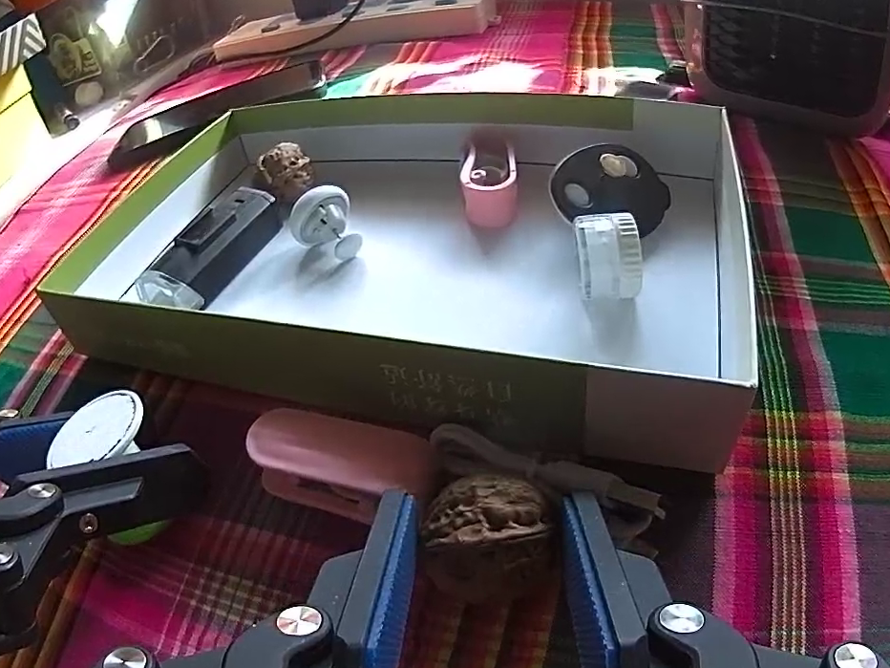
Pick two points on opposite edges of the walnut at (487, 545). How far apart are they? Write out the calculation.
Actual size ~ 2.7 cm
Edges: (487, 474), (487, 602)
Size in the image = 602 - 474 = 128 px
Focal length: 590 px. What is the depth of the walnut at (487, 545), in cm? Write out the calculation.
Depth = focal length * actual size / size in the image = 590 * 2.7 / 128 = 12.4 cm
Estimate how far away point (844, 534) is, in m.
0.125
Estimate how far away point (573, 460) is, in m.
0.148
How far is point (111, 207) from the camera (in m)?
0.296
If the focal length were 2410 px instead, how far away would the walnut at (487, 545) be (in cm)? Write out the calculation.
Depth = focal length * actual size / size in the image = 2410 * 2.7 / 128 = 50.8 cm
